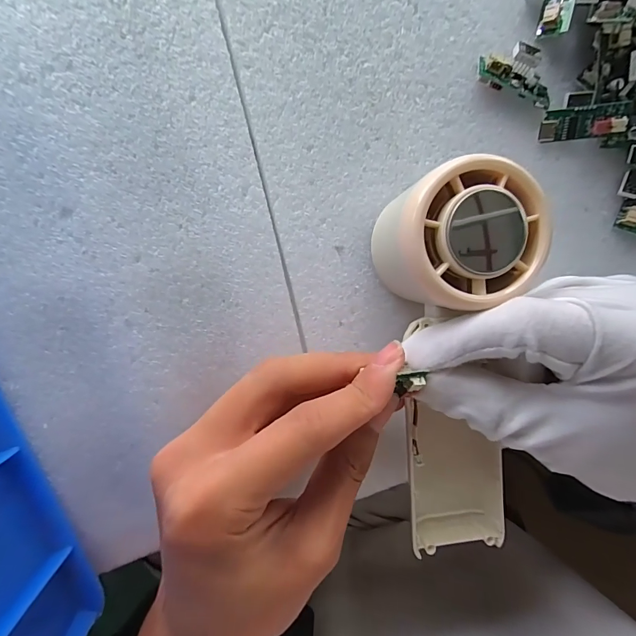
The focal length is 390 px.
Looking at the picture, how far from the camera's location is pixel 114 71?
16.5cm

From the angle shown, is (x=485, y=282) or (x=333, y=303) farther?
(x=333, y=303)

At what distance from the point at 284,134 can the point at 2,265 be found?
13.4 cm

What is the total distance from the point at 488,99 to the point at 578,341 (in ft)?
0.418

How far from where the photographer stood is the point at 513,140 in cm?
19.0

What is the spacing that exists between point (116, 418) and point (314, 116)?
0.166 meters

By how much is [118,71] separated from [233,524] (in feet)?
0.606

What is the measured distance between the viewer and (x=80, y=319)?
172 mm

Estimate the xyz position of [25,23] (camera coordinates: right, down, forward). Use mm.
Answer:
(-120, -121, 159)

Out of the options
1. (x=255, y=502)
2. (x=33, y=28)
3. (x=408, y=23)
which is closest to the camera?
(x=255, y=502)

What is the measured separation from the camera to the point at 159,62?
0.549 ft

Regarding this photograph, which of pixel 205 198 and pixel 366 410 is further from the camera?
pixel 205 198

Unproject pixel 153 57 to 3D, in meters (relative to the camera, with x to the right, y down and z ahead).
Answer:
(-0.071, -0.112, 0.167)

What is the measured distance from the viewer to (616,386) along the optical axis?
12.9 cm

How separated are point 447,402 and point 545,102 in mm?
153

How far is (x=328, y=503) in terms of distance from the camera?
0.144 m

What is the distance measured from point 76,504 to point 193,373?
82 millimetres

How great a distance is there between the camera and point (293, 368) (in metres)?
0.147

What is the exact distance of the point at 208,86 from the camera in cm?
17.0

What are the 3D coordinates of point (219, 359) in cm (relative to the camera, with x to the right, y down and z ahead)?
(-4.6, 1.9, 18.2)

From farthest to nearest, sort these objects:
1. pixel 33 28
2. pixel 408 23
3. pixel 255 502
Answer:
pixel 408 23 > pixel 33 28 > pixel 255 502

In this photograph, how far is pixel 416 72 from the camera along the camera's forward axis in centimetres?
18.3
